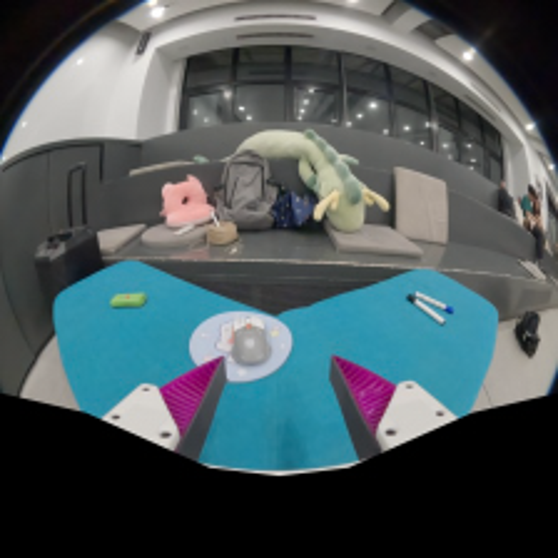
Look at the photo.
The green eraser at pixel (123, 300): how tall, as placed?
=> It's 2.4 centimetres tall.
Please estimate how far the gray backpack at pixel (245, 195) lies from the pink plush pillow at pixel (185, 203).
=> They're about 41.3 centimetres apart.
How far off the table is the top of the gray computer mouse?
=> Its top is 4.9 centimetres up.
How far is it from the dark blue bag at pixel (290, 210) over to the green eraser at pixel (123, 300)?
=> Approximately 90.7 centimetres.
